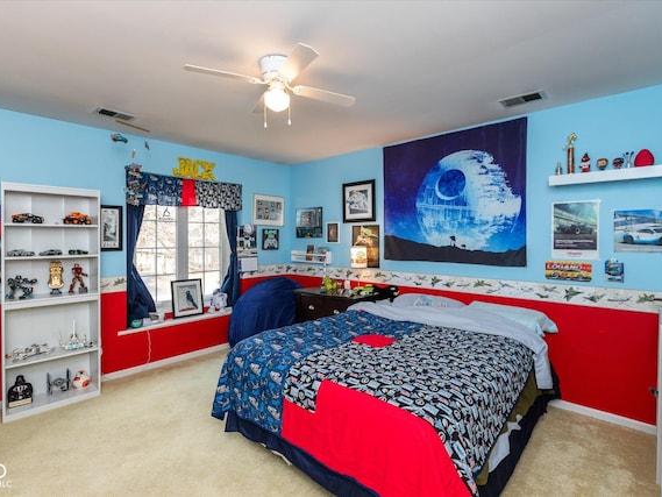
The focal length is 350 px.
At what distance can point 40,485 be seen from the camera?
2.07 m

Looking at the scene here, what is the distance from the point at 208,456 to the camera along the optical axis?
2.35m

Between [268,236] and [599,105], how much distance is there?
4006 millimetres

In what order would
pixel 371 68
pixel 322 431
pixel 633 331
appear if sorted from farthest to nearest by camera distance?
pixel 633 331, pixel 371 68, pixel 322 431

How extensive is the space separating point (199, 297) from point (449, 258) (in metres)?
3.07

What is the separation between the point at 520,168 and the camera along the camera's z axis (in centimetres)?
322

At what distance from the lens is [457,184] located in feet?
11.9

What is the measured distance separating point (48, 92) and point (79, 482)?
275 cm

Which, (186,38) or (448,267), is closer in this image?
(186,38)

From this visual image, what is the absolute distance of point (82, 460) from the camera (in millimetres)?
2310

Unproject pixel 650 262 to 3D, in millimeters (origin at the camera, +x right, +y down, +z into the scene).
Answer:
(2434, 107, 2676)

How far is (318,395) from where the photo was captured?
76.7 inches

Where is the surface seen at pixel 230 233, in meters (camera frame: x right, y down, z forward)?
(-1.36, -0.20, 4.74)

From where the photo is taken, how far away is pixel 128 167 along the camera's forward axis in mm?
3755

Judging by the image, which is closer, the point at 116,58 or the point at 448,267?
the point at 116,58

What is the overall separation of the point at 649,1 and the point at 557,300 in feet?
7.20

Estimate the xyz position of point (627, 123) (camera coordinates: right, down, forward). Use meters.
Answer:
(2.31, -0.97, 2.74)

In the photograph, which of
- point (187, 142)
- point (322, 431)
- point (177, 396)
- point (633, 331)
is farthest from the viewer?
point (187, 142)

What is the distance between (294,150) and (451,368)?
3.33m

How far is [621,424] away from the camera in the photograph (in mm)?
2791

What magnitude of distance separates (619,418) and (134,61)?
14.5 ft

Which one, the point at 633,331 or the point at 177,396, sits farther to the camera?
the point at 177,396

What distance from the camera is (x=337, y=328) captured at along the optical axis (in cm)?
293
